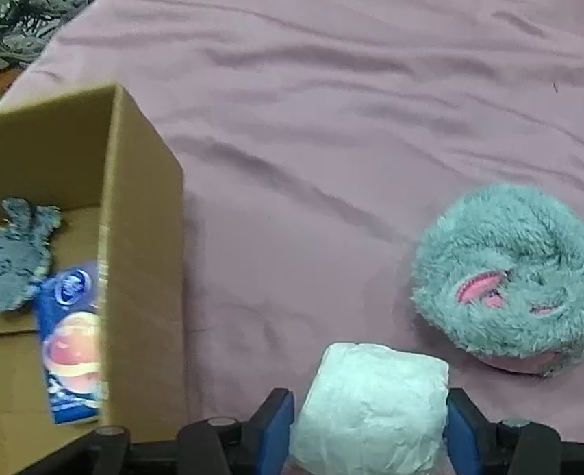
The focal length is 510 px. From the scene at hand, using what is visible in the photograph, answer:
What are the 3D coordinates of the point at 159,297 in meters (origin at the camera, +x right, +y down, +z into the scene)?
(-0.054, 0.024, 0.204)

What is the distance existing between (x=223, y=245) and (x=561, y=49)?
25.6 cm

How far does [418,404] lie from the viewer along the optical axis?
0.13 meters

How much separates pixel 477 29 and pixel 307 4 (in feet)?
0.39

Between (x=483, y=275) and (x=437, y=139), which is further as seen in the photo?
(x=437, y=139)

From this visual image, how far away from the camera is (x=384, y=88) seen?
0.29m

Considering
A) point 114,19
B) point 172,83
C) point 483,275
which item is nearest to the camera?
point 483,275

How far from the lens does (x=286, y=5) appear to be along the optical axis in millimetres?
330

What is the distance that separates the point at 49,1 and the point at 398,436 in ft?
3.73

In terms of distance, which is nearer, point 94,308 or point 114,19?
point 94,308

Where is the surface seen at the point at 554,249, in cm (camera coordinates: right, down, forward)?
(10.1, 0.3, 18.0)

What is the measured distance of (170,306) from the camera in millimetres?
214

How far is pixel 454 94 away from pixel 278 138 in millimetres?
109

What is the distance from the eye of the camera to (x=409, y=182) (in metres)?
0.27

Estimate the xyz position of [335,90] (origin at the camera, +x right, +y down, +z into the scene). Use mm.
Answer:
(24, -87, 293)

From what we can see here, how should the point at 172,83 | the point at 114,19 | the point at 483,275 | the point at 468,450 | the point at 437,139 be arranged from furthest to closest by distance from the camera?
1. the point at 114,19
2. the point at 172,83
3. the point at 437,139
4. the point at 483,275
5. the point at 468,450

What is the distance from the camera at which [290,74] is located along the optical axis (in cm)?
30.1

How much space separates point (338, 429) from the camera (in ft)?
0.43

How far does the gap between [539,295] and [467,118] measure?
0.465 ft

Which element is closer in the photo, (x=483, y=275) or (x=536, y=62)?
(x=483, y=275)

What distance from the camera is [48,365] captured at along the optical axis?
215mm

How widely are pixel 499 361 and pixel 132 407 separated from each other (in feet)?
0.49

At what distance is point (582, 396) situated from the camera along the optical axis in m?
0.20
